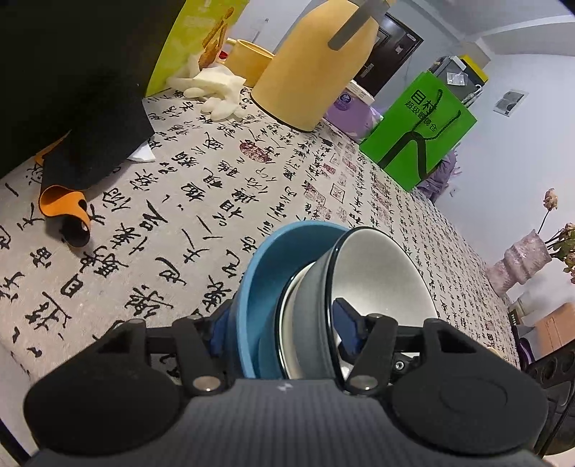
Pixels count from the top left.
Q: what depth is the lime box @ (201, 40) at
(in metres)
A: It's roughly 0.300 m from the lens.
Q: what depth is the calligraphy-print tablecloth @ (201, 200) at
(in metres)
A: It's roughly 0.229 m from the lens.
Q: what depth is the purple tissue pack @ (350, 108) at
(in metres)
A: It's roughly 0.607 m from the lens.
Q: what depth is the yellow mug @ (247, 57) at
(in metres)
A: It's roughly 0.449 m from the lens.
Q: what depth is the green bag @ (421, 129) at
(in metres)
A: It's roughly 0.564 m from the lens.
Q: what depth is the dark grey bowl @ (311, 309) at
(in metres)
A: It's roughly 0.113 m from the lens.
